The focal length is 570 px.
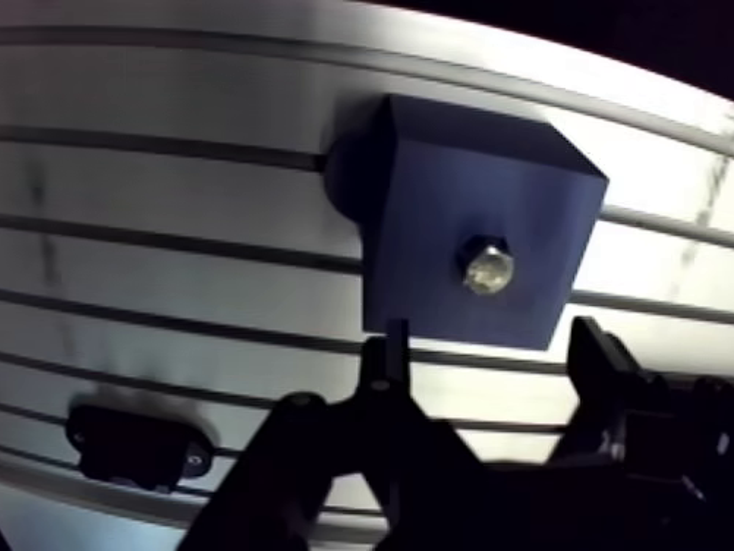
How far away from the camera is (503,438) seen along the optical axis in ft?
1.12

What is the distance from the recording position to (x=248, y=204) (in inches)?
10.13

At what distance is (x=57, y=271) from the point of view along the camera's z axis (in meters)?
0.28

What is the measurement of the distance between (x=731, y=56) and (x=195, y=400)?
116.1cm

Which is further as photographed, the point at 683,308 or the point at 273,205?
the point at 683,308

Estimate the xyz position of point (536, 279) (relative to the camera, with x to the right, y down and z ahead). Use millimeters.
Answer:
(61, 1, 196)

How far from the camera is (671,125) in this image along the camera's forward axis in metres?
0.24

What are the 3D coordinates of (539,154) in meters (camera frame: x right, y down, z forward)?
(0.060, -0.042, 0.186)

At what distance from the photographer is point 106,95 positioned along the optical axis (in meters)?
0.23

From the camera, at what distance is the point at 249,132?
0.785ft

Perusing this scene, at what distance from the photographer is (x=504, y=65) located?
22.3cm

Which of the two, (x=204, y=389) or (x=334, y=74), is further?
(x=204, y=389)

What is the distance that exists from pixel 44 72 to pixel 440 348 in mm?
248

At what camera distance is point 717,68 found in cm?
92.5

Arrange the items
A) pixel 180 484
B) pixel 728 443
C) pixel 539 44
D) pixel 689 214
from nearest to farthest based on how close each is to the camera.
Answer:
pixel 728 443 < pixel 539 44 < pixel 689 214 < pixel 180 484

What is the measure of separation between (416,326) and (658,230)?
153 mm

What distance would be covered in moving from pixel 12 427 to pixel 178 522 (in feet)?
0.47

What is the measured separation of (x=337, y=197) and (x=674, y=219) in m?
0.17

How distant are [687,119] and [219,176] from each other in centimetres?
22.5

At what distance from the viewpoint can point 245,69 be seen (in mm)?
225

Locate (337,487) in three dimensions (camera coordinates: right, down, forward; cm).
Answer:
(-2.1, 14.4, 36.3)

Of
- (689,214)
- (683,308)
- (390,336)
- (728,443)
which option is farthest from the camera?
(683,308)

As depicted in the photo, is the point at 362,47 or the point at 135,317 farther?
the point at 135,317
